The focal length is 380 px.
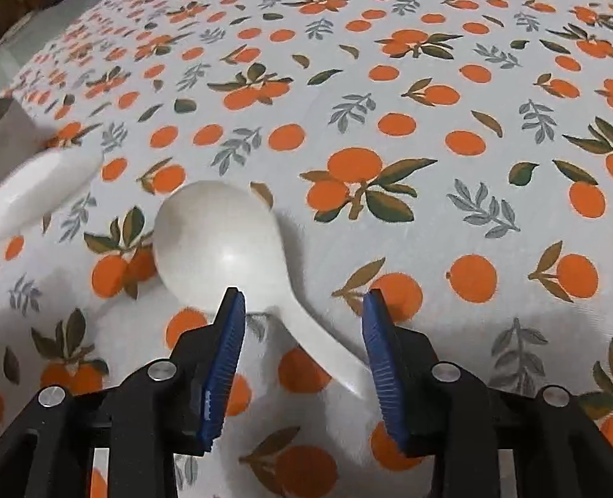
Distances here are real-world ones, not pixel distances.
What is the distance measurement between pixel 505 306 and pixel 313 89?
6.71 inches

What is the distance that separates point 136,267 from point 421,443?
0.157 metres

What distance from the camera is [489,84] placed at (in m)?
0.199

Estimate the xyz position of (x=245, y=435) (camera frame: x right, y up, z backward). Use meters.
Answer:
(-0.022, -0.071, -0.128)

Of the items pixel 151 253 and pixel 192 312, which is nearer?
pixel 192 312

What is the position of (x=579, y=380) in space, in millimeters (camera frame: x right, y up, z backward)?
(104, -54, -111)

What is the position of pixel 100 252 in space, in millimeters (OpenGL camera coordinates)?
(-114, -4, -188)

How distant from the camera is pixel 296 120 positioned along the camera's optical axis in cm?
21.0

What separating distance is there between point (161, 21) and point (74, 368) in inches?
15.15

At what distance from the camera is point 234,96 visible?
23.5cm

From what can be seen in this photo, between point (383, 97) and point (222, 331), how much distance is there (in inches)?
6.75

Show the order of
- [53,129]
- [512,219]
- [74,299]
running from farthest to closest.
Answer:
[53,129] → [74,299] → [512,219]

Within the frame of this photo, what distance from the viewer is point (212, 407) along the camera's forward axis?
0.075 metres

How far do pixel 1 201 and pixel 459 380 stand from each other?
160 millimetres

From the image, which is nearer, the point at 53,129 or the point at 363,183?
the point at 363,183

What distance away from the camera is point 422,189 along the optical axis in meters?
0.169

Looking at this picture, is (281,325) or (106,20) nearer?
(281,325)

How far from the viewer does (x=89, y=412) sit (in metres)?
0.070

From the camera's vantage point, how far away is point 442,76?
20.8cm

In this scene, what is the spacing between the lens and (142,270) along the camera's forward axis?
176mm

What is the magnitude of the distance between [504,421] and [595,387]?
0.272 ft

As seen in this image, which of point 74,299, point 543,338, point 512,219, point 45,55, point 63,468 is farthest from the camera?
point 45,55

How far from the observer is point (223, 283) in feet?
0.511
